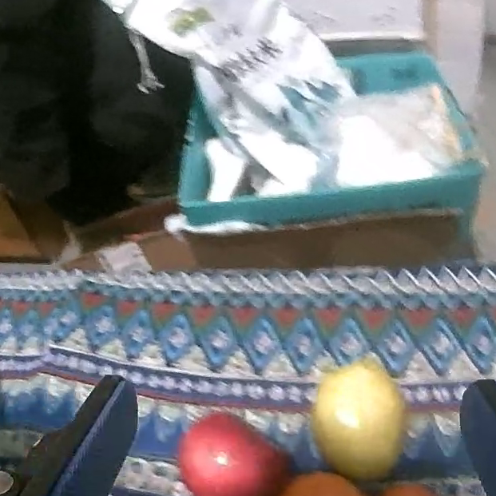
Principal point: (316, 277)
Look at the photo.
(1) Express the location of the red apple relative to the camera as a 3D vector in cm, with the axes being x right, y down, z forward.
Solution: -4.0, 12.6, 28.4
